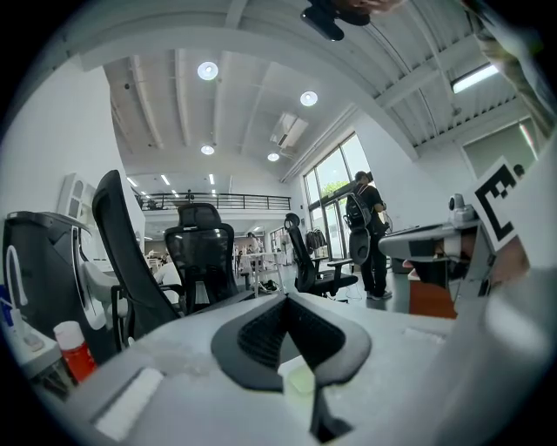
What depth would a depth sensor at the camera report for pixel x=191, y=259? Answer in meters. Approximately 0.74 m.
Next, the distance between pixel x=229, y=197 and pixel x=359, y=296. Answer in meters. Approximately 5.81 m.
How far away does pixel x=290, y=255 sit from the point where this was shot? Answer in meters. Approximately 6.06 m.
